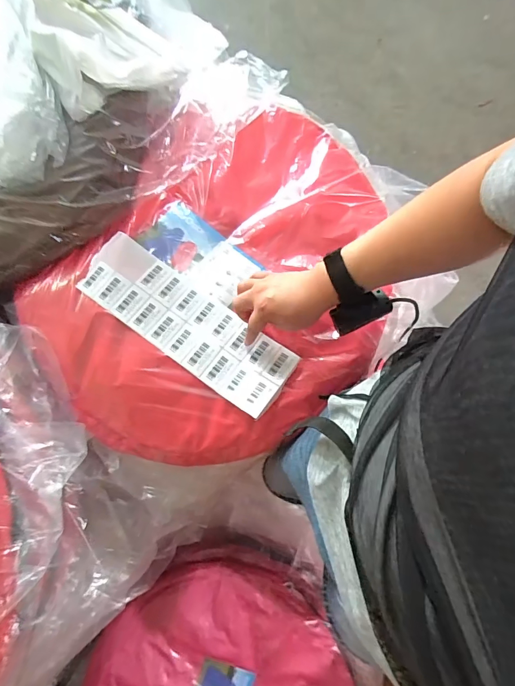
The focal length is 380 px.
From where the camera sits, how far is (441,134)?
1649 millimetres

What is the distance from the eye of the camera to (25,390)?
1.708 ft

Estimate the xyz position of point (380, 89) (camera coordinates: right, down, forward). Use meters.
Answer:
(0.547, -1.125, 1.679)

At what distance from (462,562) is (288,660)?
2.672ft

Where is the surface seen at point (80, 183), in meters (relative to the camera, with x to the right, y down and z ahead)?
(-0.251, -0.226, 0.537)

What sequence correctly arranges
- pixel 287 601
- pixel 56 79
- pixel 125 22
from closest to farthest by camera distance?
pixel 56 79
pixel 125 22
pixel 287 601

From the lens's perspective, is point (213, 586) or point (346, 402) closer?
point (346, 402)

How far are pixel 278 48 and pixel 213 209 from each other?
1504 millimetres

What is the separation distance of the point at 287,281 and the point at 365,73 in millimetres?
1749

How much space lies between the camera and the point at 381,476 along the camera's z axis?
0.27 m

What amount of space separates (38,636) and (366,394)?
1.548ft

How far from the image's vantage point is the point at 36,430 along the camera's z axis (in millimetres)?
469

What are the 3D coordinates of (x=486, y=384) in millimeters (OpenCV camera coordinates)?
(105, 19, 174)

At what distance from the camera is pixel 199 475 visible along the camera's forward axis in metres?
0.54

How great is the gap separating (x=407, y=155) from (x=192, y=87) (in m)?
1.30

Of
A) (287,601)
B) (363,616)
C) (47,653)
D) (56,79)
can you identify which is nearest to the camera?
(363,616)

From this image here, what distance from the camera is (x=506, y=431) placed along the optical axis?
0.534 ft

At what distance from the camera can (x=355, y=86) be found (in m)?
1.66

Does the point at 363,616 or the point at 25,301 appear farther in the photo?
the point at 25,301

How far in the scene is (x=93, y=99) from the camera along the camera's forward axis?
0.54 meters

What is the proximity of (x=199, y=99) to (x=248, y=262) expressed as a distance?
290mm

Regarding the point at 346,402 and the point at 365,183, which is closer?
the point at 346,402

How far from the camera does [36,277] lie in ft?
1.83
